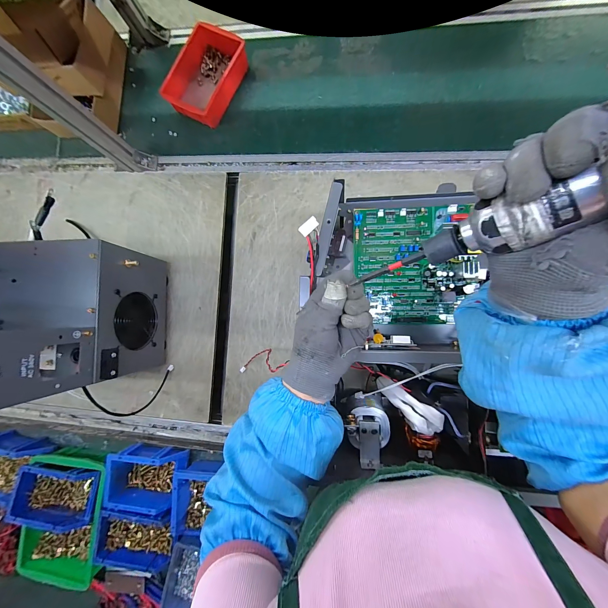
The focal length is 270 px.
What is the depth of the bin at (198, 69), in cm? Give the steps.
Edges: (230, 31), (184, 115)
True size ~ 23.1 cm
Size in pixels = sqrt((230 - 184)**2 + (115 - 31)**2) = 96 px
Distance from the camera = focal length * true size / size in pixels = 270 * 23.1 / 96 = 65.0 cm
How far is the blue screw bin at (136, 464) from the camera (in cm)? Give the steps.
Edges: (105, 464), (188, 464)
True size ~ 17.6 cm
Size in pixels = 188 - 105 = 83 px
Distance from the camera = focal length * true size / size in pixels = 270 * 17.6 / 83 = 57.3 cm
